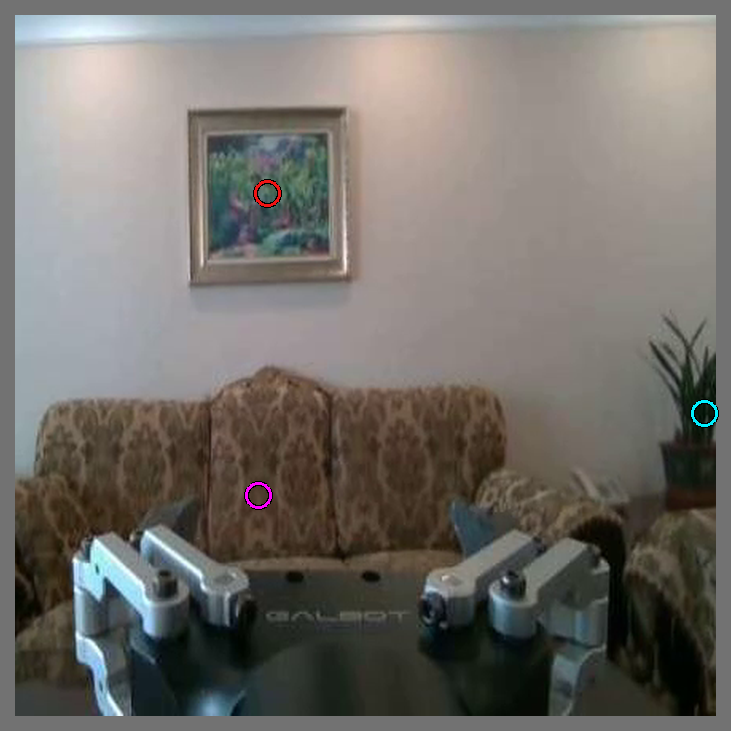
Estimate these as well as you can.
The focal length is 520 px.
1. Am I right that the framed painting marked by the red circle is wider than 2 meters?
no
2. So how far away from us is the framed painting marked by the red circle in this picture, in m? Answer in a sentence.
I'd say 2.66 meters.
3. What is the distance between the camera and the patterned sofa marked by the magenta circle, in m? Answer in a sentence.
It's roughly 2.24 meters from the lens.
